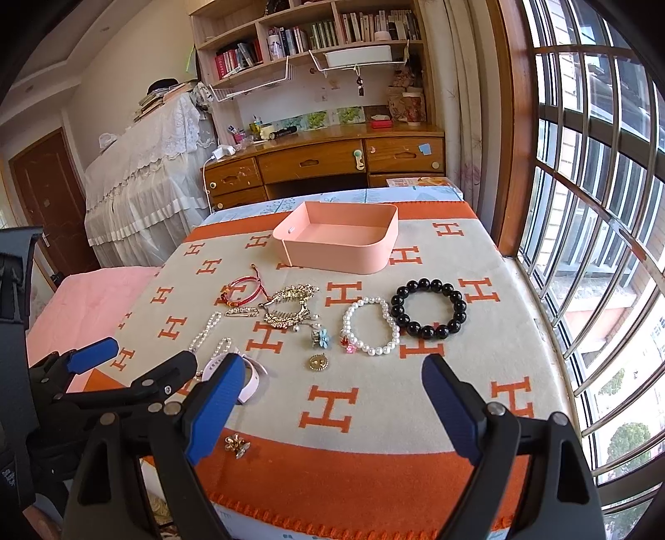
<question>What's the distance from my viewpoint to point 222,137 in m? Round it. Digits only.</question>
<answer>1.22</answer>
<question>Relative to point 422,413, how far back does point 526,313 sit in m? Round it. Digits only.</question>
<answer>0.05</answer>
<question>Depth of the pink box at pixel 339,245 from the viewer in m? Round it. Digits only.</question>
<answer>0.33</answer>
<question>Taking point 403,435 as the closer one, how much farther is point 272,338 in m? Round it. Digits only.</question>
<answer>0.11</answer>
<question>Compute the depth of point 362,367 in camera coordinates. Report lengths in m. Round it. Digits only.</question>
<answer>0.24</answer>
